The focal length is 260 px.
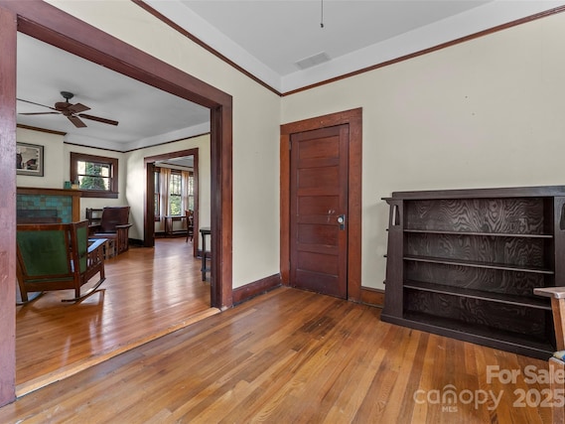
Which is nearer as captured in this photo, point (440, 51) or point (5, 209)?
point (5, 209)

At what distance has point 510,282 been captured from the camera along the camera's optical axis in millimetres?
2364

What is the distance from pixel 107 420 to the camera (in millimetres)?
1320

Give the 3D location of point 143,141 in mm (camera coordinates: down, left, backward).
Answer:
(-1839, 3637, -6726)

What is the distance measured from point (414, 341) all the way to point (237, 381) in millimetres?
1498

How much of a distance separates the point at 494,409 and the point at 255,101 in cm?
339

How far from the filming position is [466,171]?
257cm

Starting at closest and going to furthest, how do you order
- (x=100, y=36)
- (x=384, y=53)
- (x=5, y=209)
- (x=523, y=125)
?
(x=5, y=209) → (x=100, y=36) → (x=523, y=125) → (x=384, y=53)

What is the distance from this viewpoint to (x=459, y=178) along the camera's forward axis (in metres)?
2.59

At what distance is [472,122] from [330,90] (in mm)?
1558

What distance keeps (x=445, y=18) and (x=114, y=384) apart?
406cm

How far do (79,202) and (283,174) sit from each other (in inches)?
215

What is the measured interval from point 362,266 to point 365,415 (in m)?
1.80

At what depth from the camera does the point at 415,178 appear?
280cm

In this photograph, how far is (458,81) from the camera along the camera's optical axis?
2.60 metres

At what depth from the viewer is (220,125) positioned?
2.80 meters

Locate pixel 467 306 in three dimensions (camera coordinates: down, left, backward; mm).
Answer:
(868, -1693, -2516)

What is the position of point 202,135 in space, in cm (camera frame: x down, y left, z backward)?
(-164, 173, -557)

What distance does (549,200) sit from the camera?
218 cm

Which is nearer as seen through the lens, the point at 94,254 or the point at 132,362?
the point at 132,362

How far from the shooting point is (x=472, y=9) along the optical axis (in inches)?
98.9

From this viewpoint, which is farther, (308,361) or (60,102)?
(60,102)

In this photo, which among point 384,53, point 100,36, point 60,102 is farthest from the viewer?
point 60,102
